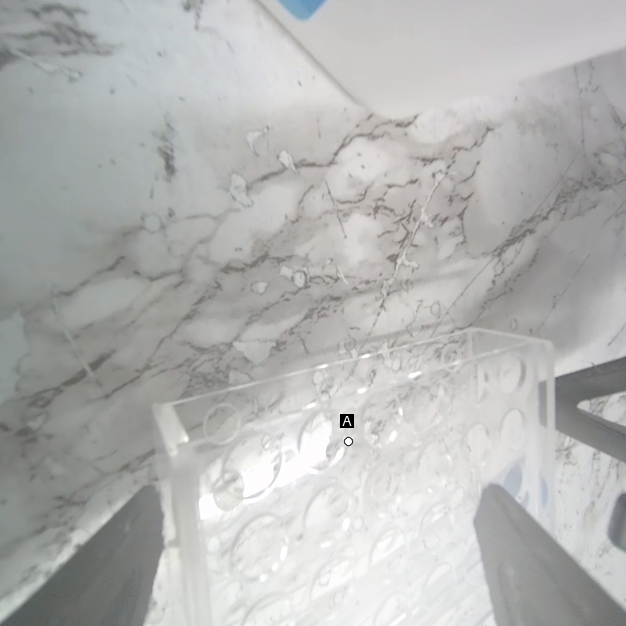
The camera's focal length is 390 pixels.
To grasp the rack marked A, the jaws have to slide right.
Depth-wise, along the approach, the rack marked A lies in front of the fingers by 4.2 cm.
